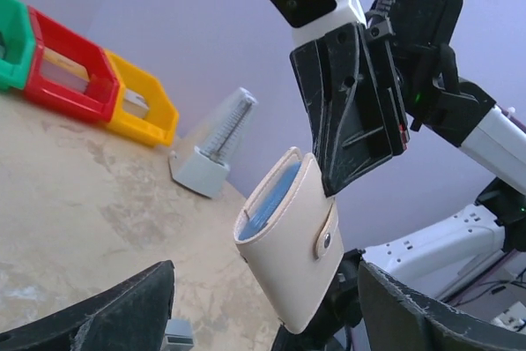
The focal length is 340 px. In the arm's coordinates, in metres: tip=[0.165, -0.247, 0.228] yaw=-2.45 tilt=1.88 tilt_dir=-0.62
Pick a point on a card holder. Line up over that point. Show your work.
Card holder: at (288, 240)
Going straight down, the gripper lands: below the image
Gap right in the image: about 0.013 m
Gap up in the image: about 0.039 m
Image right, in the arm's axes = (cos(yaw), sin(yaw)) = (cos(-2.45), sin(-2.45)) = (-0.770, -0.638)
Image up, in the arm's axes = (-sin(yaw), cos(yaw)) = (0.638, -0.770)
Move = gap right * image right + gap up * image up = 0.013 * (-0.770, -0.638) + 0.039 * (0.638, -0.770) = (0.015, -0.038) m
Goal = tip + move = (0.165, -0.247) + (0.015, -0.038) = (0.180, -0.285) m
Distance to move = sqrt(0.015^2 + (-0.038)^2) = 0.041 m
Lined up to begin with (within 0.02 m)? 0.041 >= 0.02, so no
